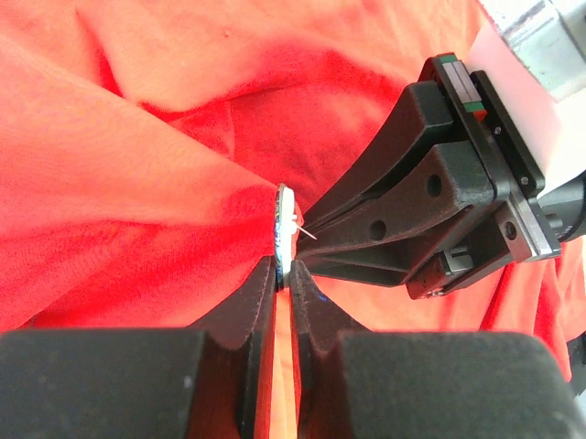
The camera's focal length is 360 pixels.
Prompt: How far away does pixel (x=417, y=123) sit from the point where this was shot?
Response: 12.2 centimeters

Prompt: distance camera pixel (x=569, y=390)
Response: 3.1 centimeters

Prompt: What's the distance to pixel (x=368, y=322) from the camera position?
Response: 27.1 centimeters

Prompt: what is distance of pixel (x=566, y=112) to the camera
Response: 9.3 centimeters

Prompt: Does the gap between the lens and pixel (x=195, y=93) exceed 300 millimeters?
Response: Nope

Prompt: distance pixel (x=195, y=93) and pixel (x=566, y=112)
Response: 14.0 centimeters

